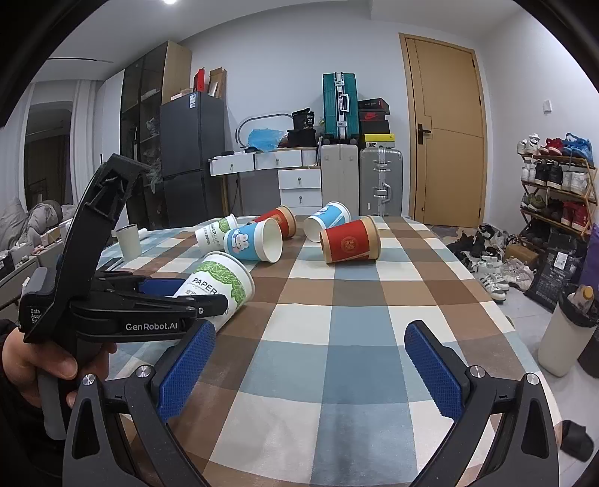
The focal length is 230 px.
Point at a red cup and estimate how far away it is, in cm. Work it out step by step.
Location: (354, 241)
Endpoints: (323, 250), (379, 235)
Size in pixels = sqrt((379 - 323)**2 + (250 - 235)**2) = 58 px
Actual size ~ 9.4 cm
Depth = focal length * actual size / size in pixels = 230 * 9.4 / 58 = 37.3 cm
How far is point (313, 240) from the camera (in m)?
0.498
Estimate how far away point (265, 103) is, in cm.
204.1
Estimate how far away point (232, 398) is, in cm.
15.7
